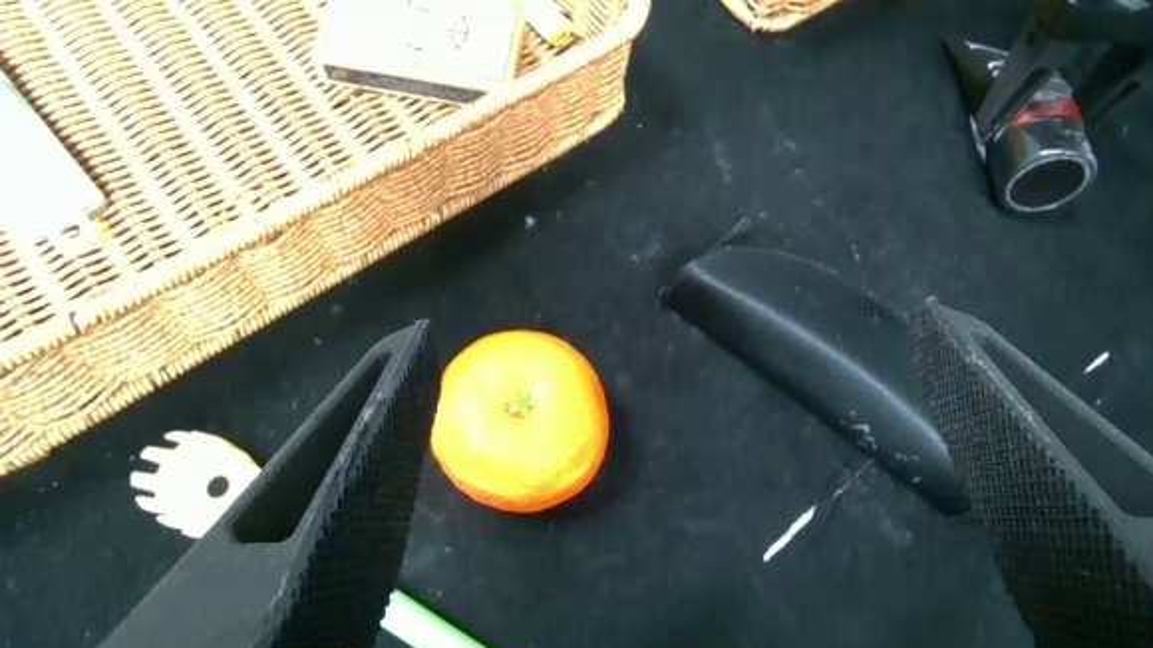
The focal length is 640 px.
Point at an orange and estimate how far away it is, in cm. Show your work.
Pixel: (523, 416)
Endpoints: (505, 510), (540, 333)
Size in pixels = √((540 - 505)² + (510 - 333)²) = 180 px
Actual size ≈ 7.2 cm
Distance = focal length · actual size / size in pixels = 640 · 7.2 / 180 = 25.6 cm
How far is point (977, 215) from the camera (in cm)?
37.6
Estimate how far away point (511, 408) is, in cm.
24.7
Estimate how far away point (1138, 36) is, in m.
0.305
